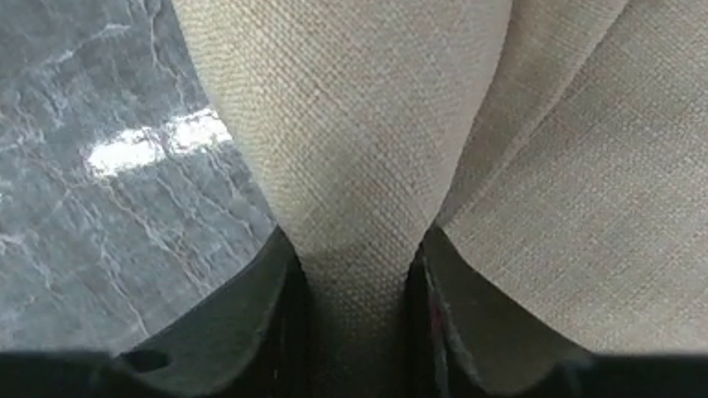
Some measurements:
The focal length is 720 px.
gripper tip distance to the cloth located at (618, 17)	6.5 centimetres
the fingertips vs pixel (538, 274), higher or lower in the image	higher
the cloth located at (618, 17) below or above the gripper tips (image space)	above
